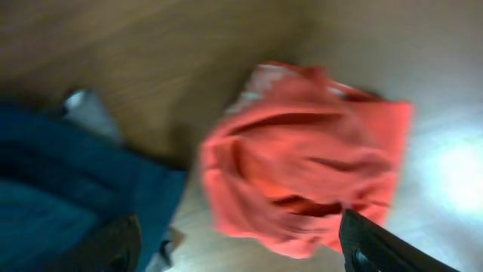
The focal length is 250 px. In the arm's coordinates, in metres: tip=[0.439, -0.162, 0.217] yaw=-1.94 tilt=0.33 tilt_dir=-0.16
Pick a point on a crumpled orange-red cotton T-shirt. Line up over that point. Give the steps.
Crumpled orange-red cotton T-shirt: at (303, 158)
Where the gripper would land: (251, 150)
Error right in the picture ~ 0.049 m
Error up in the picture ~ -0.005 m
Picture right, in the arm's axes = (cos(yaw), sin(yaw)) = (cos(-1.94), sin(-1.94)) = (-0.361, -0.933)
Picture up, in the arm's axes = (-sin(yaw), cos(yaw)) = (0.933, -0.361)
Move = error right * picture right + error up * picture up = 0.049 * (-0.361, -0.933) + (-0.005) * (0.933, -0.361) = (-0.022, -0.044) m
Target = tip + move = (0.439, -0.162) + (-0.022, -0.044) = (0.417, -0.206) m
Length of the move = sqrt((-0.022)**2 + (-0.044)**2) = 0.049 m
Lined up to begin with (within 0.02 m)? 0.049 >= 0.02, so no
